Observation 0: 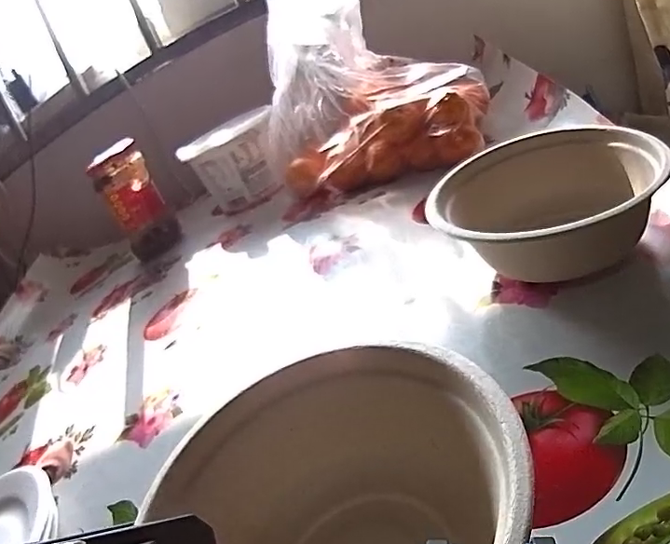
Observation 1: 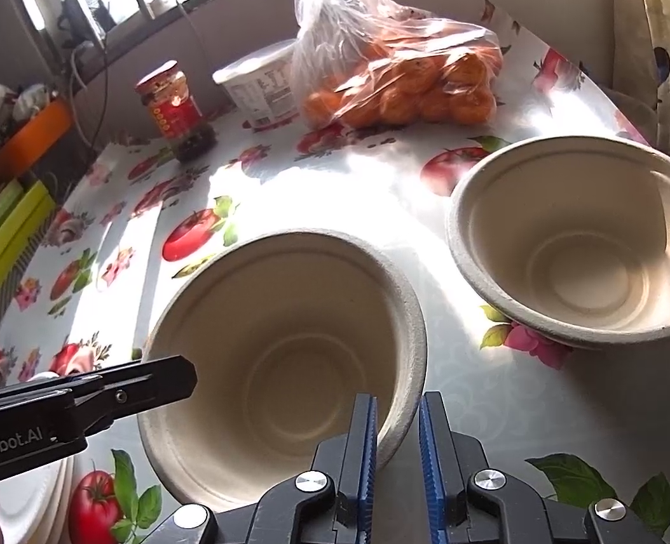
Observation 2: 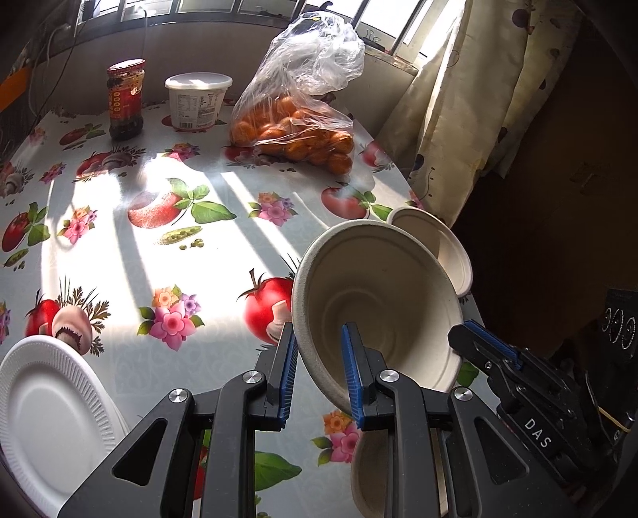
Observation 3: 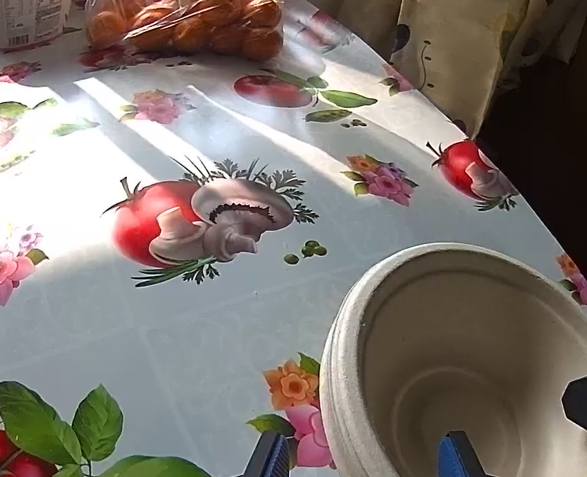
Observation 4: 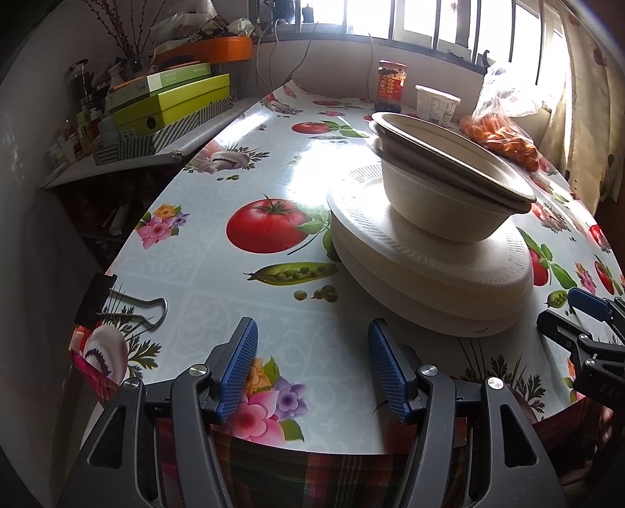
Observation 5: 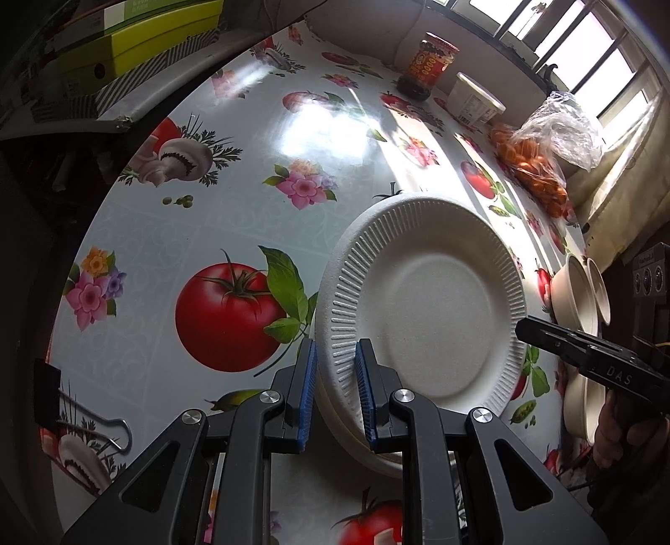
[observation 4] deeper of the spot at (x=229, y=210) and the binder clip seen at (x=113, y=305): spot at (x=229, y=210)
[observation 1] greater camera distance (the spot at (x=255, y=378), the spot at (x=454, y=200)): spot at (x=255, y=378)
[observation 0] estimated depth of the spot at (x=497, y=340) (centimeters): 26.8
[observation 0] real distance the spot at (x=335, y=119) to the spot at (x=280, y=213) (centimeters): 10.8
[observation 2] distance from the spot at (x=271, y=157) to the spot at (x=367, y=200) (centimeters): 16.4
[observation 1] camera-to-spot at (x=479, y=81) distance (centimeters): 28.7
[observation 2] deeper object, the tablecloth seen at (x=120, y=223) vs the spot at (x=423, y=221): spot at (x=423, y=221)
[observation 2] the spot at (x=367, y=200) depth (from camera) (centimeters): 36.4
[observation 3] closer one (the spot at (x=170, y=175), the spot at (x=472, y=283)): spot at (x=472, y=283)
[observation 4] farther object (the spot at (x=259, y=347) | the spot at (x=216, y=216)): spot at (x=216, y=216)
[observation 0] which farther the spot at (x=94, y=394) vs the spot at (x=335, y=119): spot at (x=335, y=119)
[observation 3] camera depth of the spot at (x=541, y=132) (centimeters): 85.4
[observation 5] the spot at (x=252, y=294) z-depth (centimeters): 15.5
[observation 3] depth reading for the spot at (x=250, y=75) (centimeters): 38.1
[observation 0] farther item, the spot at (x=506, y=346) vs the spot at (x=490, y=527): spot at (x=506, y=346)
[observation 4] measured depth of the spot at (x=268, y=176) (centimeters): 24.0
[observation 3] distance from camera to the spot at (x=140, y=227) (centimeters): 21.7
